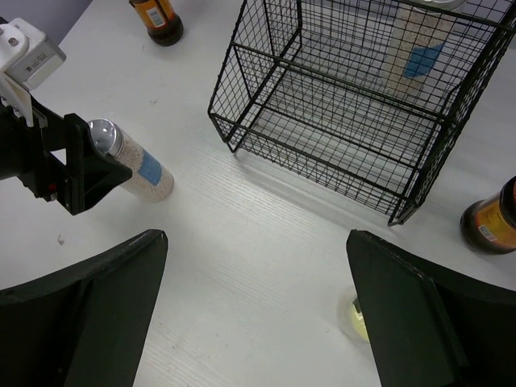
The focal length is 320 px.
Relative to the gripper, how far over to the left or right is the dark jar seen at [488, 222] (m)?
About 0.244 m to the right, I think.
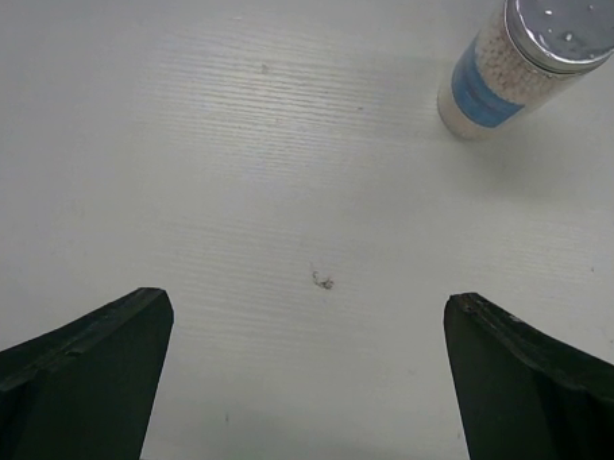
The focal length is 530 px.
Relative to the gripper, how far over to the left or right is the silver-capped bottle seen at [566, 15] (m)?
About 0.114 m to the right, I think.
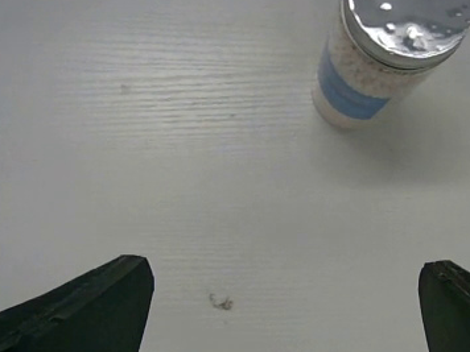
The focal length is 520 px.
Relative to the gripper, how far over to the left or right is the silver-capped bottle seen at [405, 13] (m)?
About 0.048 m to the right, I think.
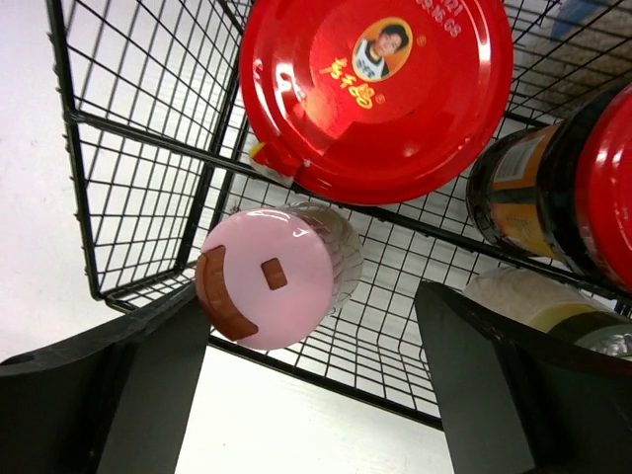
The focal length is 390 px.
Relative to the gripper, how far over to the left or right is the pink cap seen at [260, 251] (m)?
About 0.016 m to the left, I think.
